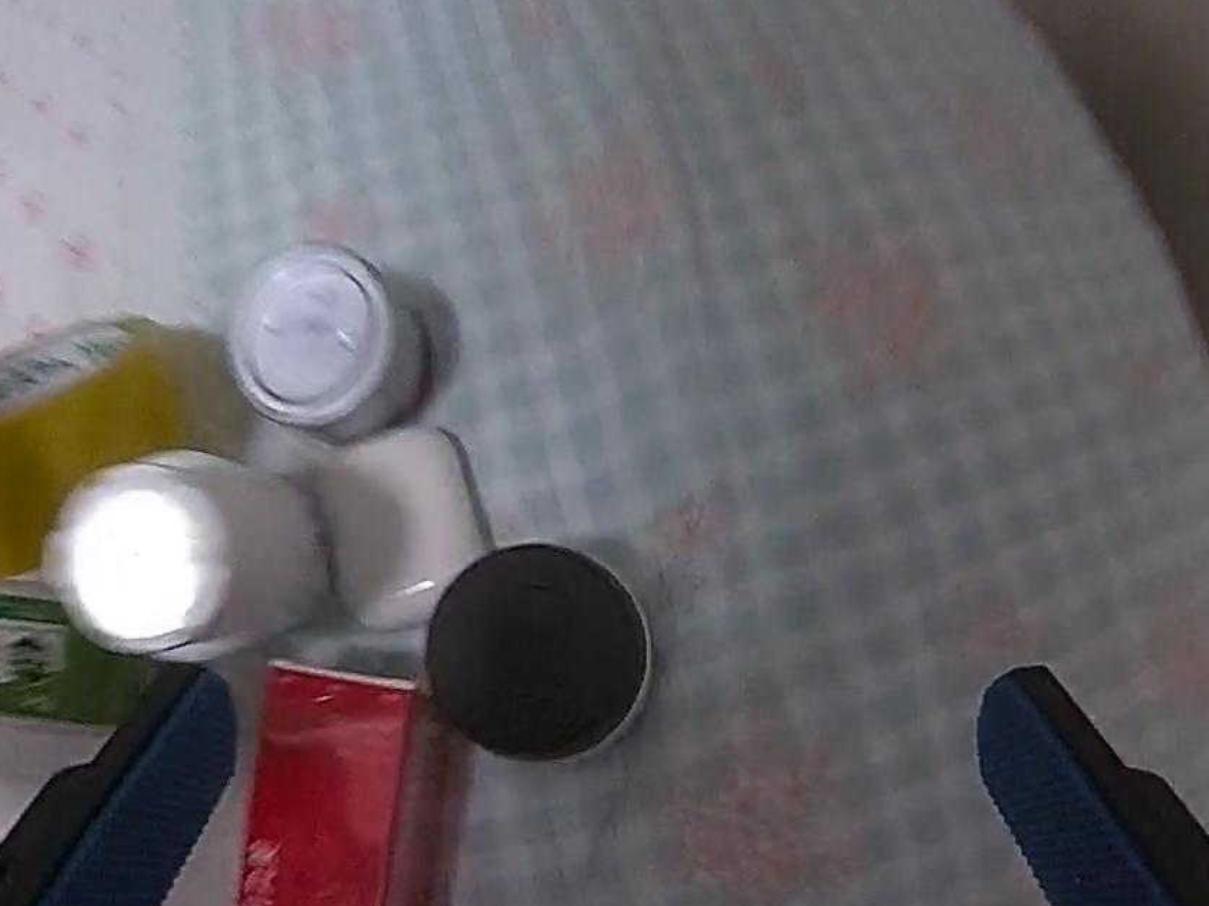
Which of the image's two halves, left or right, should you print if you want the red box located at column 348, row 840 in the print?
Left.
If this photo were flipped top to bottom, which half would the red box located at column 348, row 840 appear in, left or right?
Left.
